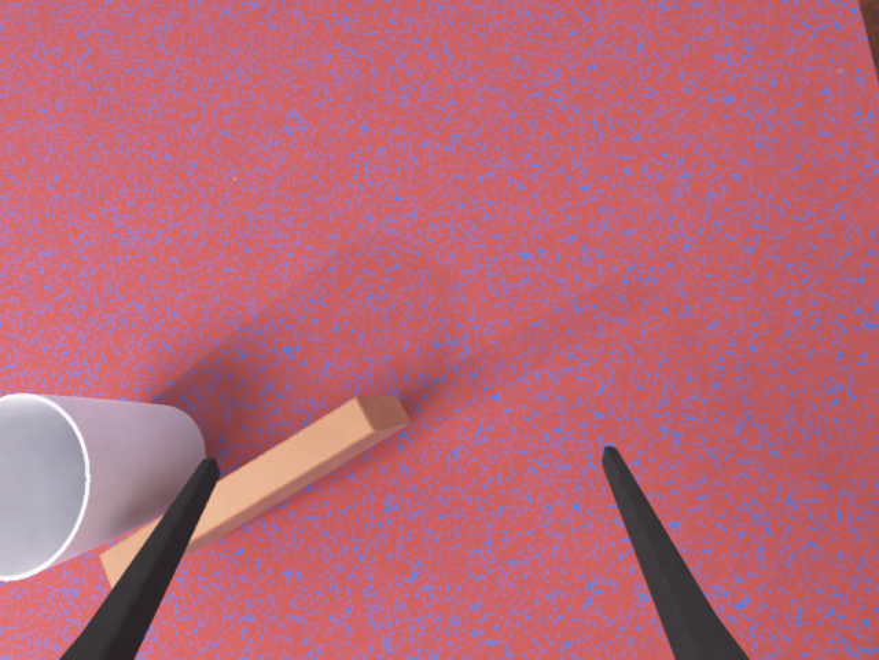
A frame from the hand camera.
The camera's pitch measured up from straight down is 13 degrees.
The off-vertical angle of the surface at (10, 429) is 4 degrees.
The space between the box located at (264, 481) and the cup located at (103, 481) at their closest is 0.5 cm.
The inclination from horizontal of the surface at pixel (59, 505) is 85 degrees.
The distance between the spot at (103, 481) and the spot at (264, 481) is 6.7 cm.
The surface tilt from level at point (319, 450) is 0 degrees.
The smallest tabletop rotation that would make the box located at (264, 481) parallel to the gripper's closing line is 29 degrees.
